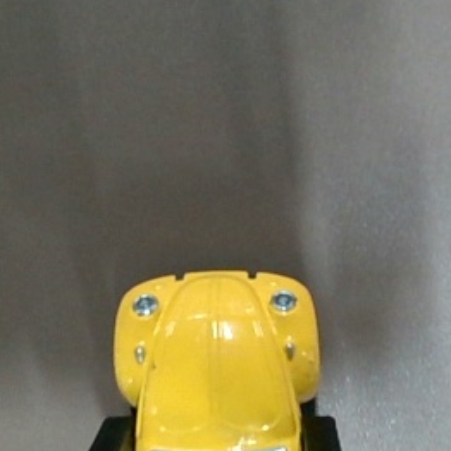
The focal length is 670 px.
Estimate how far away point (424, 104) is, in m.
0.156
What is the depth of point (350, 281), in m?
0.162
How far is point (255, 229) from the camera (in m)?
0.160
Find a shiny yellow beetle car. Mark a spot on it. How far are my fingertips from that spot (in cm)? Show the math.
Where the fingertips would meet: at (220, 448), depth ≈ 16.4 cm
Shiny yellow beetle car: at (216, 348), depth ≈ 13.8 cm
Ahead = object depth − fingertip depth = 13.8 − 16.4 = -2.6 cm
Right of the fingertips ≈ 0.1 cm
Down from the fingertips ≈ -3.0 cm
Distance = √(ahead² + right² + down²) = √((-2.6)² + 0.1² + (-3.0)²) = 4.0 cm
